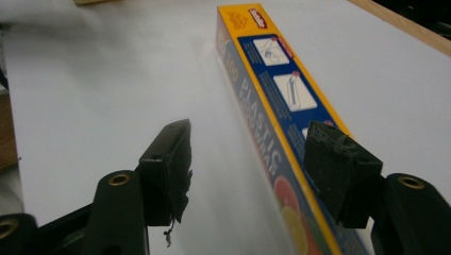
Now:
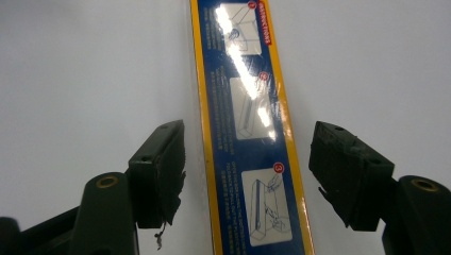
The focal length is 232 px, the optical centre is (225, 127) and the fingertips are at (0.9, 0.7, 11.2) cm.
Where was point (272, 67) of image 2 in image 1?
[299, 68]
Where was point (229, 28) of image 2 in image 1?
[263, 51]
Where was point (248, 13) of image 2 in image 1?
[273, 43]
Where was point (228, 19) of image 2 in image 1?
[261, 47]
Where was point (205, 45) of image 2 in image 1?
[250, 61]
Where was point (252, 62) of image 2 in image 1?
[284, 67]
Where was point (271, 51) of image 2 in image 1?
[295, 60]
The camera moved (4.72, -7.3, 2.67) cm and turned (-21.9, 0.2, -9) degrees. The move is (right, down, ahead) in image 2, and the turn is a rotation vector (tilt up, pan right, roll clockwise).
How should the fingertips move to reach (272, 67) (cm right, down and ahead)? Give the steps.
Same point in image 1: (299, 68)
Lens distortion: small
With the camera's turn undone = (299, 68) rotated by (21.9, -0.2, 9) degrees = (330, -26)
Disparity in y = -26 − 67 = -93 px
Pixels from centre = -26 − 127 = -153 px
Depth = (focal length × move down − pixels from centre × move ahead) / disparity = (232 × (-7.3) − (-153) × 2.67) / (-93) = (-1693.6 − (-408.51)) / (-93) = -1285.09 / (-93) = 13.8 cm
Right of the camera = (x − centre x) × depth / focal length = (272 − 225) × 13.8 / 232 = 2.8 cm
Down from the camera = (y − centre y) × depth / focal length = (67 − 127) × 13.8 / 232 = -3.6 cm
Offset = (right, down, depth) − fingertips = (2.8, -3.6, 13.8) − (0.9, 0.7, 11.2) = (1.9, -4.3, 2.6) cm
Would closing now pinch that exact spot? no
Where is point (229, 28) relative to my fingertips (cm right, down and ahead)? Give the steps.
Same point in image 1: (263, 51)
Lens distortion: small
With the camera's turn undone = (263, 51) rotated by (21.9, -0.2, 9) degrees = (293, -58)
Disparity in y = -58 − 28 = -86 px
Pixels from centre = -58 − 127 = -185 px
Depth = (focal length × move down − pixels from centre × move ahead) / disparity = (232 × (-7.3) − (-185) × 2.67) / (-86) = (-1693.6 − (-493.95)) / (-86) = -1199.65 / (-86) = 13.9 cm
Right of the camera = (x − centre x) × depth / focal length = (229 − 225) × 13.9 / 232 = 0.2 cm
Down from the camera = (y − centre y) × depth / focal length = (28 − 127) × 13.9 / 232 = -5.9 cm
Offset = (right, down, depth) − fingertips = (0.2, -5.9, 13.9) − (0.9, 0.7, 11.2) = (-0.7, -6.6, 2.7) cm
Would closing now pinch that exact spot? no
